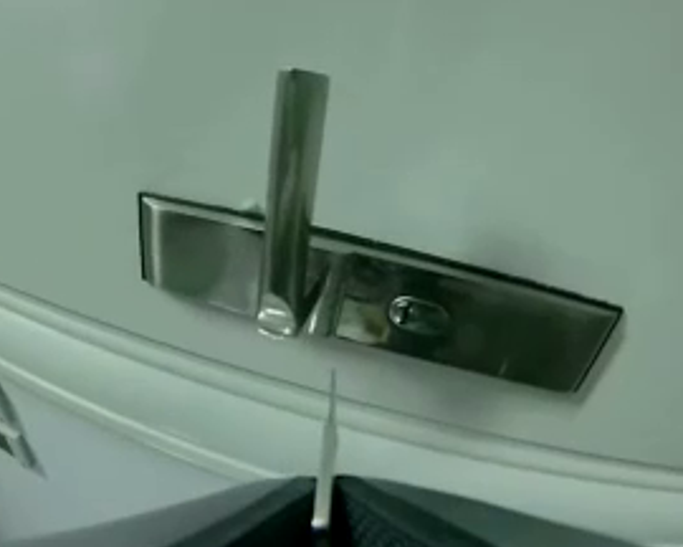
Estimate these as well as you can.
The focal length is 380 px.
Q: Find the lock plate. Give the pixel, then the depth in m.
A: (504, 325), 0.229 m
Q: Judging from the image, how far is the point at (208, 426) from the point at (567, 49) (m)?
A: ~0.376 m.
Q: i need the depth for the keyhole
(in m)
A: ~0.238 m.
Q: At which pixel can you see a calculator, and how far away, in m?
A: I can't see the calculator here.
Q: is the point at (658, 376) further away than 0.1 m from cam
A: Yes.
